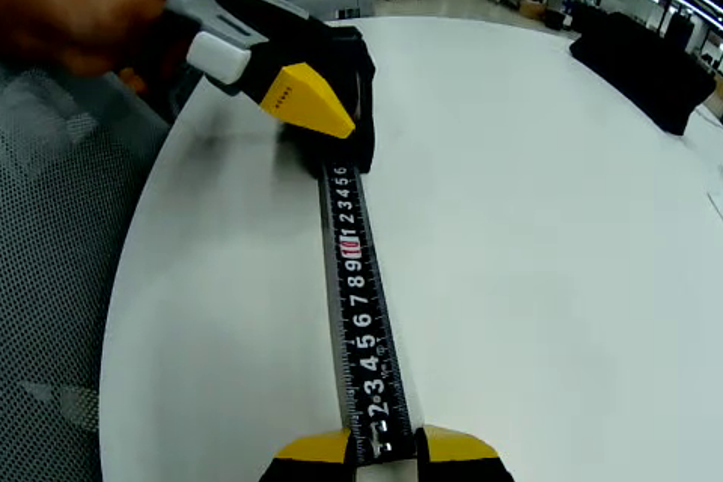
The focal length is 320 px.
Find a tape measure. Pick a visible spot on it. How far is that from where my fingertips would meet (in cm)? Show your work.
Where the fingertips would meet: at (386, 426), depth ~ 12.5 cm
Tape measure: at (366, 362), depth ~ 12.7 cm
Ahead = object depth - fingertip depth = 12.7 - 12.5 = 0.2 cm
Right of the fingertips ~ -0.8 cm
Down from the fingertips ~ -2.8 cm
Distance = sqrt(ahead**2 + right**2 + down**2) = sqrt(0.2**2 + (-0.8)**2 + (-2.8)**2) = 2.9 cm
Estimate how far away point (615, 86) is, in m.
0.32
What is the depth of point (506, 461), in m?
0.12
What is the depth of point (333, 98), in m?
0.14
